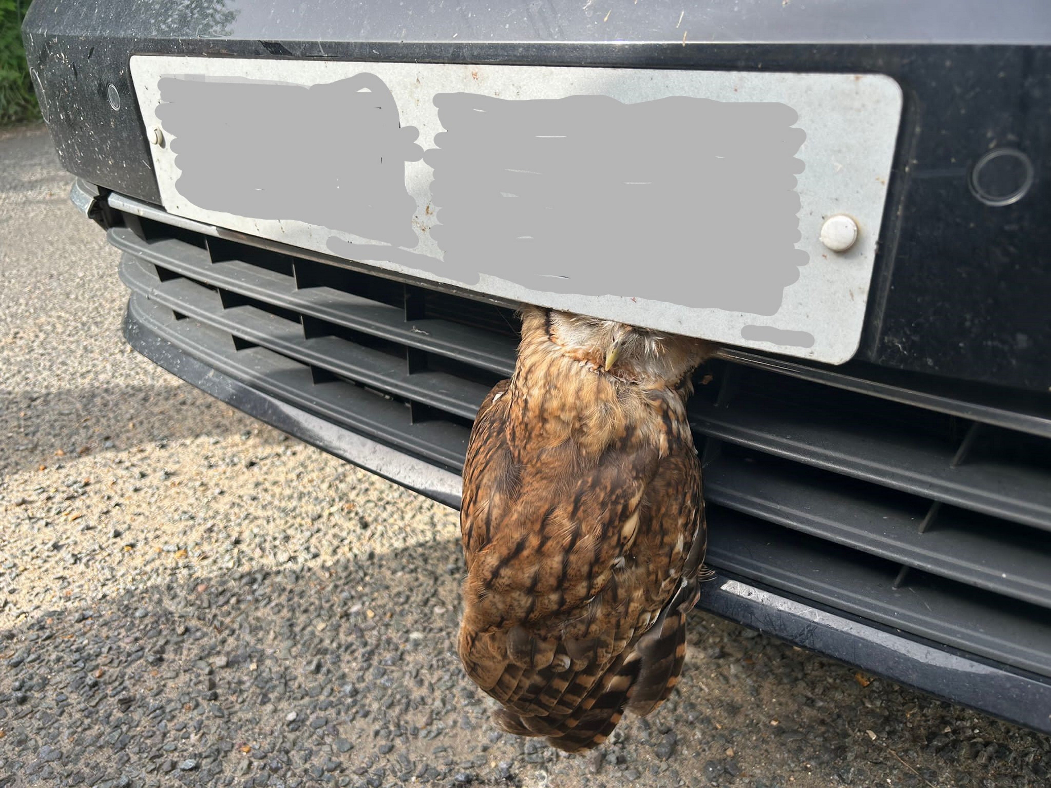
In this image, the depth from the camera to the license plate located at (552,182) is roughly 78 cm.
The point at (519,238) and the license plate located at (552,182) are 5 cm apart.
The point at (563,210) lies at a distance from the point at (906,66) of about 23 cm.
